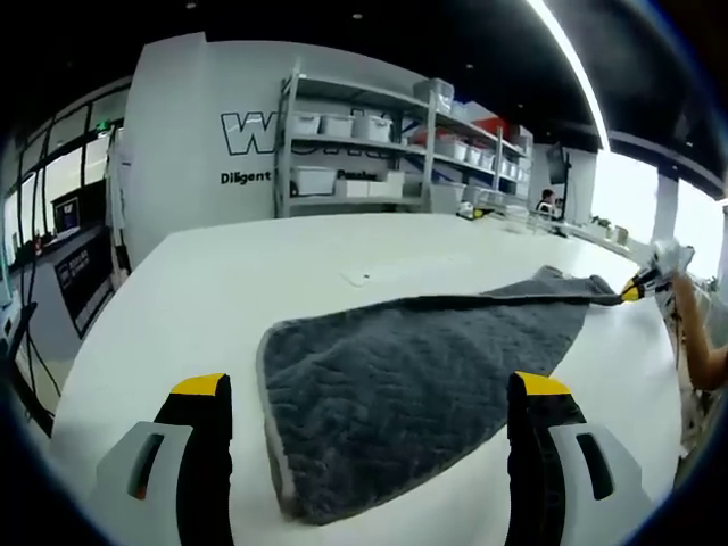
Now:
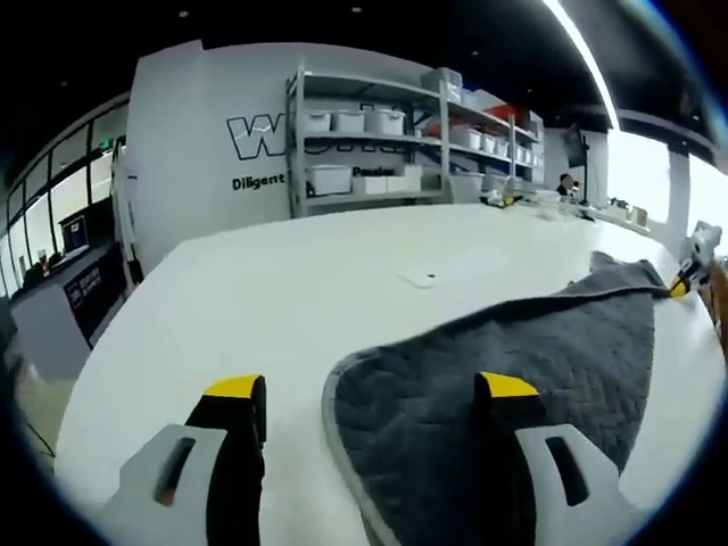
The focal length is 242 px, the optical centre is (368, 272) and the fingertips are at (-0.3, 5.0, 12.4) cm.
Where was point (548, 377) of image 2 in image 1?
[422, 355]
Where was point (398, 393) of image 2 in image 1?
[307, 349]
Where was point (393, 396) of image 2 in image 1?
[302, 350]
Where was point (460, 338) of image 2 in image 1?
[361, 320]
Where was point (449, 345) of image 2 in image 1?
[352, 323]
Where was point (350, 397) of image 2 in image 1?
[276, 347]
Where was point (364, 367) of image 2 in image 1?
[288, 330]
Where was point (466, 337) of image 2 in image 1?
[367, 319]
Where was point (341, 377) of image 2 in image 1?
[272, 334]
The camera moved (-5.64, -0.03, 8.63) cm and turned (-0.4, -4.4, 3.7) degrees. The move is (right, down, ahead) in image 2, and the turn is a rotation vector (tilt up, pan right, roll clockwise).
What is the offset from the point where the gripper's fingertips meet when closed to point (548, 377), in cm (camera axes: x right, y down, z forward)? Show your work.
Same point in image 1: (422, 355)
Lens distortion: too large to triangulate
Estimated depth ≈ 13.1 cm
Right of the camera ≈ 13.5 cm
Down from the camera ≈ 7.9 cm
From the fingertips = (right, down, depth) − fingertips = (13.5, 7.9, 13.1) − (-0.3, 5.0, 12.4) = (13.8, 2.9, 0.7) cm
Between the fingers? no
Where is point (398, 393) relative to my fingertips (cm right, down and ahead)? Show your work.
Same point in image 1: (307, 349)
Lens distortion: too large to triangulate
Estimated depth ≈ 13.9 cm
Right of the camera ≈ 1.9 cm
Down from the camera ≈ 7.6 cm
From the fingertips = (right, down, depth) − fingertips = (1.9, 7.6, 13.9) − (-0.3, 5.0, 12.4) = (2.2, 2.6, 1.5) cm
Between the fingers? no
